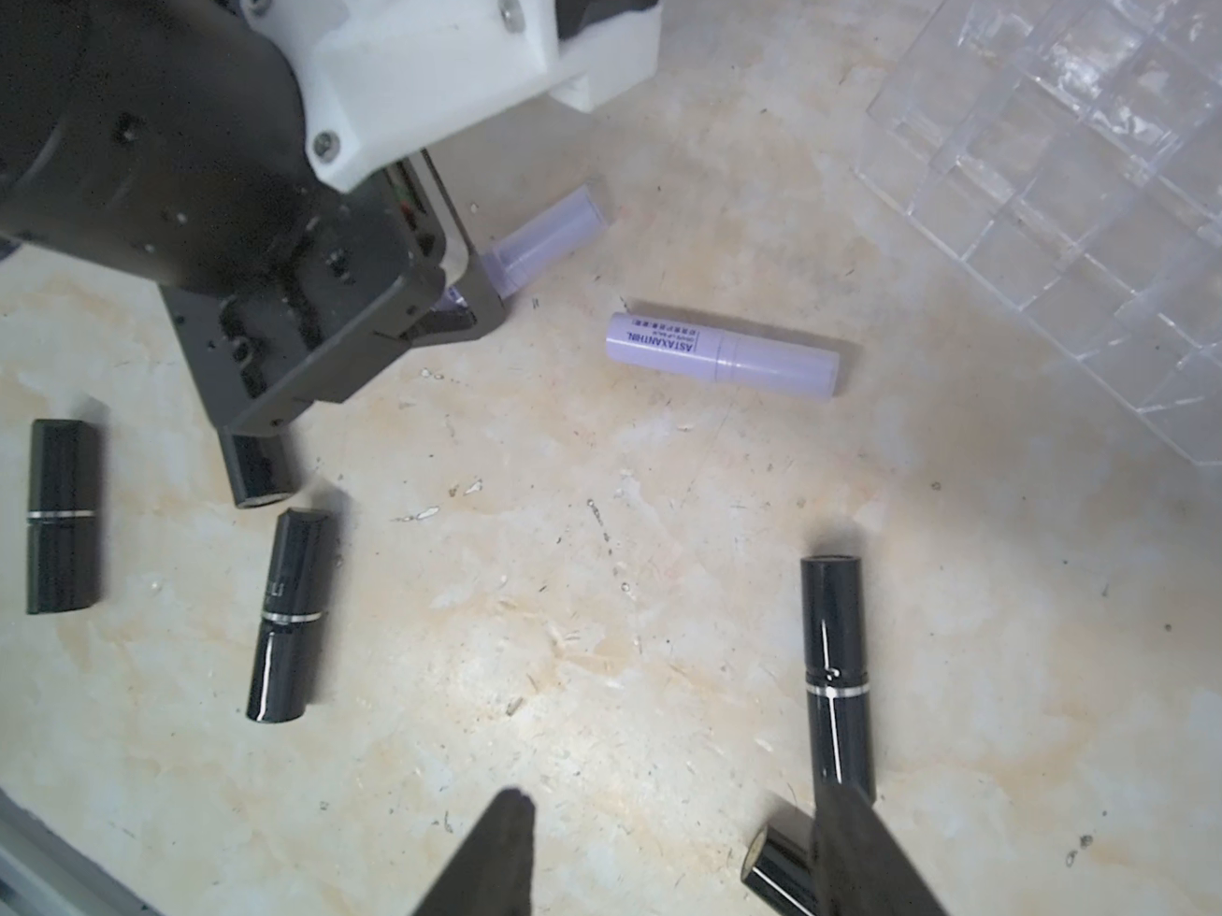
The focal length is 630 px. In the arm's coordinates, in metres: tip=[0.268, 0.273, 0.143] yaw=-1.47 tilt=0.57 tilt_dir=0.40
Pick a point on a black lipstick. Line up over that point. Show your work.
Black lipstick: at (784, 878)
Going straight down, the gripper lands at: (743, 624)
Gap right in the picture ≈ 0.015 m
Gap up in the picture ≈ -0.072 m
Picture right, in the arm's axes = (cos(yaw), sin(yaw)) = (cos(-1.47), sin(-1.47)) = (0.101, -0.995)
Picture up, in the arm's axes = (-sin(yaw), cos(yaw)) = (0.995, 0.101)
Move = gap right * picture right + gap up * picture up = 0.015 * (0.101, -0.995) + (-0.072) * (0.995, 0.101) = (-0.070, -0.022) m
Target = tip + move = (0.268, 0.273) + (-0.070, -0.022) = (0.198, 0.251) m
Distance to move = sqrt((-0.070)^2 + (-0.022)^2) = 0.073 m
Lined up before the move (within 0.02 m)? 0.073 >= 0.02, so no
